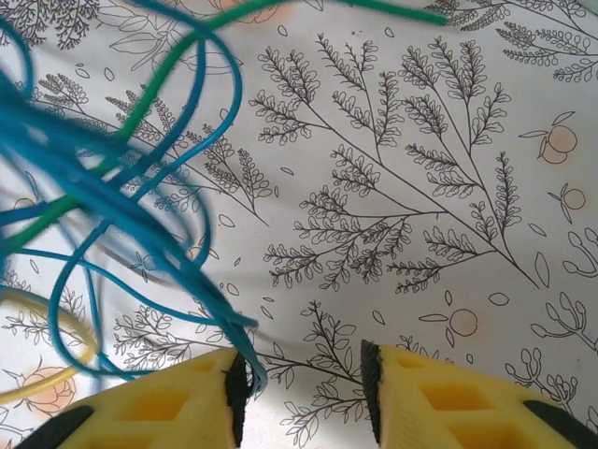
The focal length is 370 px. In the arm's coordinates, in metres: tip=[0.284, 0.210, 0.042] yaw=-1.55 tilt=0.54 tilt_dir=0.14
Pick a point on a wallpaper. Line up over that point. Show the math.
Wallpaper: at (397, 184)
Where the gripper would land: (311, 338)
Gap right in the picture ≈ 0.031 m
Gap up in the picture ≈ 0.051 m
Picture right, in the arm's axes = (cos(yaw), sin(yaw)) = (cos(-1.55), sin(-1.55)) = (0.021, -1.000)
Picture up, in the arm's axes = (-sin(yaw), cos(yaw)) = (1.000, 0.021)
Move = gap right × picture right + gap up × picture up = 0.031 × (0.021, -1.000) + 0.051 × (1.000, 0.021) = (0.052, -0.030) m
Target = tip + move = (0.284, 0.210) + (0.052, -0.030) = (0.336, 0.180) m
Length of the move = √(0.052² + (-0.030)²) = 0.060 m
Lined up before moving (within 0.02 m)? 0.060 ≥ 0.02, so no
